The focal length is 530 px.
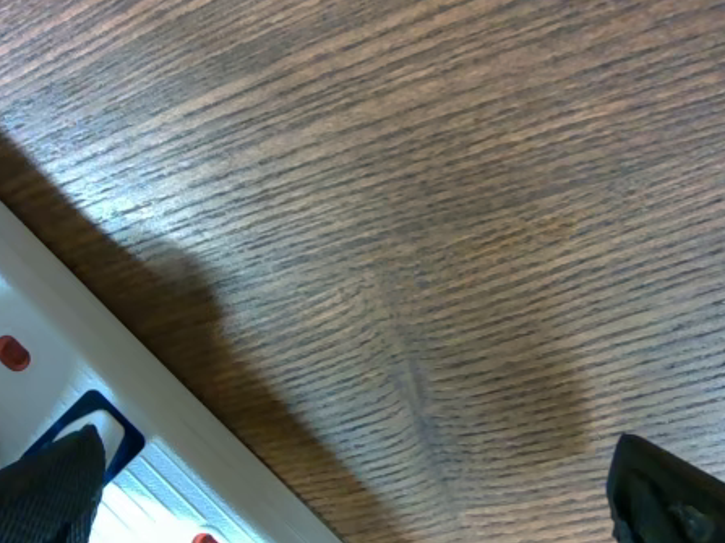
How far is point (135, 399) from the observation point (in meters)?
0.10

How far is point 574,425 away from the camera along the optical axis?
0.11 m

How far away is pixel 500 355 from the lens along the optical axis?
4.16 inches

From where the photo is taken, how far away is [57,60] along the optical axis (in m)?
0.11

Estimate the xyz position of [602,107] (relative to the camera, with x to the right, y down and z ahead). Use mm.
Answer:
(43, -29, 94)

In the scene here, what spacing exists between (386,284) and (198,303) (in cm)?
4.2

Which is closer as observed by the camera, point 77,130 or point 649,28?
point 649,28

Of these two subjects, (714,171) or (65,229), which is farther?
(65,229)

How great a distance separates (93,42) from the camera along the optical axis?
107 millimetres

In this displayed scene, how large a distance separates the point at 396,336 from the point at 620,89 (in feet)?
0.20

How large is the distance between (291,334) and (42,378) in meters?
0.05

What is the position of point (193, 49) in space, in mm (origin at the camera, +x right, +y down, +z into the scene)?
(-34, -44, 104)

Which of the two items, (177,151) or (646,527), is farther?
(177,151)

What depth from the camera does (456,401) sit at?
109mm

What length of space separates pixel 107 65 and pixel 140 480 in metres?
0.09

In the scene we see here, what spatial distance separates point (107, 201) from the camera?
11.3 cm

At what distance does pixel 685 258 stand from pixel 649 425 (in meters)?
0.03

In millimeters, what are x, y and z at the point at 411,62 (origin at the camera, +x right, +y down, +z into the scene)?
(9, -39, 98)

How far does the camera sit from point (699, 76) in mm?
91

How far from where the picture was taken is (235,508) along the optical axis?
10.2 centimetres

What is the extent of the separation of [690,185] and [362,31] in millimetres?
66
